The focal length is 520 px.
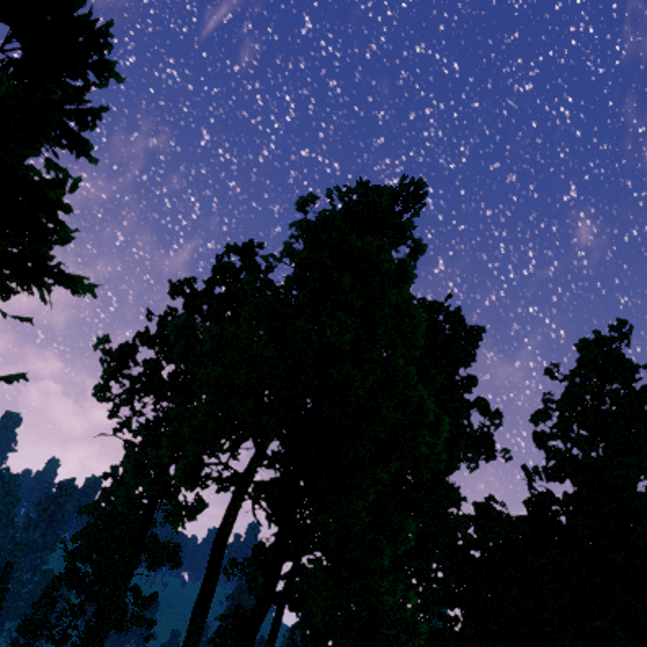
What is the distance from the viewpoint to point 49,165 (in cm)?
1044

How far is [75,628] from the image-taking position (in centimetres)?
5893

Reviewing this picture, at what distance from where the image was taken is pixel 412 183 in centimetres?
2882

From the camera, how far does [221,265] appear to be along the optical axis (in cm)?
3814

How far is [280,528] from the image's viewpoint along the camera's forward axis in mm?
14283

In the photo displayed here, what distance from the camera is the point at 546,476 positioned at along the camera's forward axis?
41101 millimetres

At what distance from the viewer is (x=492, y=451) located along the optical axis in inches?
1613
